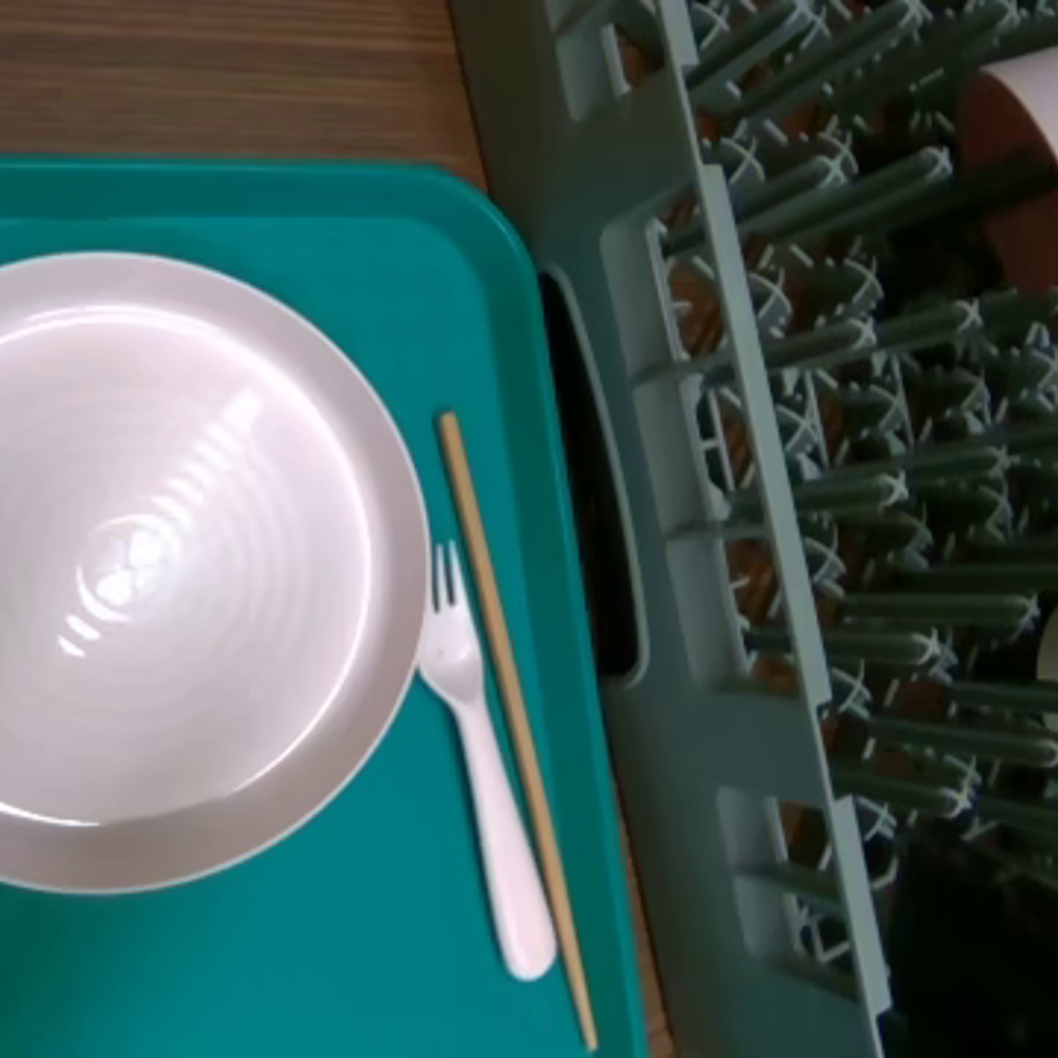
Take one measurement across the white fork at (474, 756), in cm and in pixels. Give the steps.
Real span ≈ 14.3 cm
Endpoints: (432, 588), (531, 978)
Span in the image = √((531 - 432)² + (978 - 588)²) = 402 px
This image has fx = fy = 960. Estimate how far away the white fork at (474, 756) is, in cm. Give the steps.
Depth = focal length × real span / span in the image = 960 × 14.3 / 402 = 34.1 cm
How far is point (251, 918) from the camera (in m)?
0.306
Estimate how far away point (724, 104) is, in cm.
38.4
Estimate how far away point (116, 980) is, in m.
0.289
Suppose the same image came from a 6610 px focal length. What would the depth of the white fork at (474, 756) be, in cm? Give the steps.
Depth = focal length × real span / span in the image = 6610 × 14.3 / 402 = 235.1 cm
